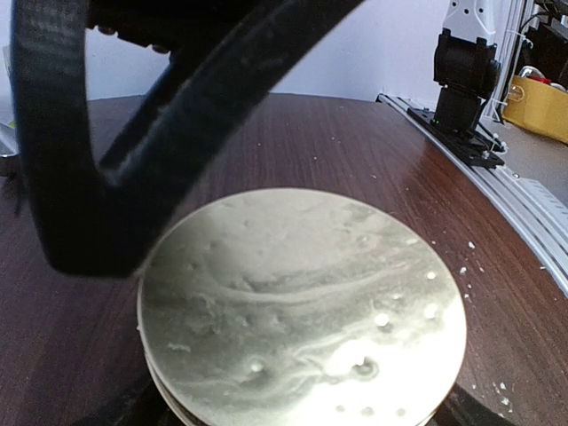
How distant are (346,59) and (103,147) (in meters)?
0.447

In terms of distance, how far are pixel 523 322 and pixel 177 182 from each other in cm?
19.4

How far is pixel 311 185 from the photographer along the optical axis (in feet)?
0.786

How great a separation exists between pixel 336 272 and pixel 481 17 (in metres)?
0.370

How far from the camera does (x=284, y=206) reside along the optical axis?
0.295 feet

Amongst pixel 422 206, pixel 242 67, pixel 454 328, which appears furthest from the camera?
pixel 422 206

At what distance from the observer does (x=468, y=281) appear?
6.40 inches

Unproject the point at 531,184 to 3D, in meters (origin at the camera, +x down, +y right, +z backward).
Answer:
(-0.048, 0.304, -0.293)

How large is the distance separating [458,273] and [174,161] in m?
0.182

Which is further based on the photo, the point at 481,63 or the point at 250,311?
the point at 481,63

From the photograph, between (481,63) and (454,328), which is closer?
(454,328)

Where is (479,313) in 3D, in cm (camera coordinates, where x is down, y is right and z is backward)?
(5.3, 10.8, -14.3)

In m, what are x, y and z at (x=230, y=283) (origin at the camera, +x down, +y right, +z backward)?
(0.014, -0.014, -0.067)

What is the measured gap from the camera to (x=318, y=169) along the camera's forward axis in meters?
0.262

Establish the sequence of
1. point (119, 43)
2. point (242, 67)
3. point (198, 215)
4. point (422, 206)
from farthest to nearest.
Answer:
1. point (119, 43)
2. point (422, 206)
3. point (198, 215)
4. point (242, 67)

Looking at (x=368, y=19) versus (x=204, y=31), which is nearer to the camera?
(x=204, y=31)

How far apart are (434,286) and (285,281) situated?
0.127ft

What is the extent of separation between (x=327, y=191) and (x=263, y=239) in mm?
161

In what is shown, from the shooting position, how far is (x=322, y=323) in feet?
0.201

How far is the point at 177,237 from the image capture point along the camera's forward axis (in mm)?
76

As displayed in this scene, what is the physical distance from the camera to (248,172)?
24.8 cm

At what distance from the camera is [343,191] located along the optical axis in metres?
0.235

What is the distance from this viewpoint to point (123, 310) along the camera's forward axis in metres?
0.129
